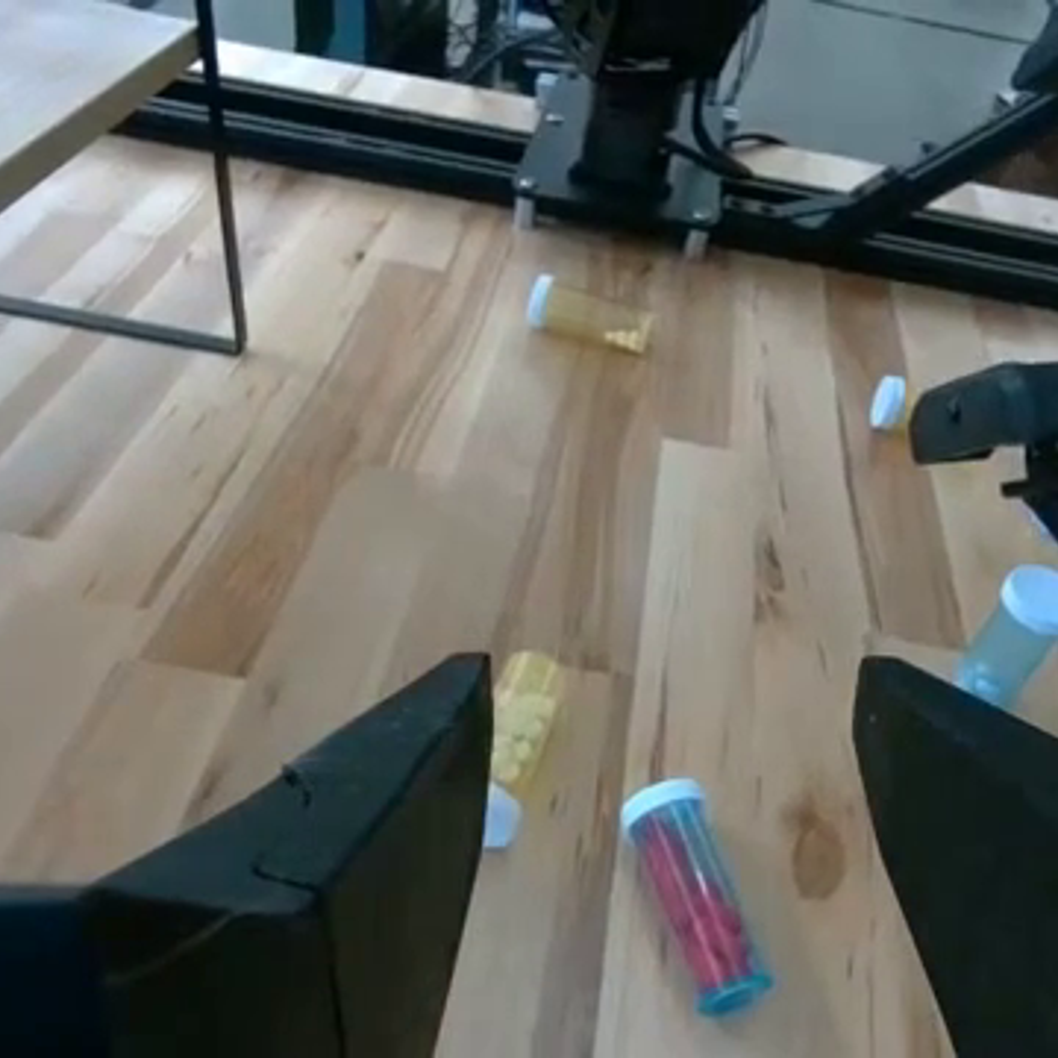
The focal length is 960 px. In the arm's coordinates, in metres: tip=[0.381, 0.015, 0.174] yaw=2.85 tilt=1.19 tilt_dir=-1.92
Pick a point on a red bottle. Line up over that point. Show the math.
Red bottle: pixel (692, 886)
Going straight down, the gripper lands: below the picture
Offset right in the picture ≈ 0.037 m
Offset up in the picture ≈ 0.068 m
Picture right, in the arm's axes = (cos(yaw), sin(yaw)) = (cos(2.85), sin(2.85)) = (-0.958, 0.287)
Picture up, in the arm's axes = (-sin(yaw), cos(yaw)) = (-0.287, -0.958)
Move = offset right × picture right + offset up × picture up = 0.037 × (-0.958, 0.287) + 0.068 × (-0.287, -0.958) = (-0.055, -0.055) m
Goal = tip + move = (0.381, 0.015) + (-0.055, -0.055) = (0.326, -0.040) m
Length of the move = √((-0.055)² + (-0.055)²) = 0.078 m
Lined up before the move (within 0.02 m)? 0.078 ≥ 0.02, so no
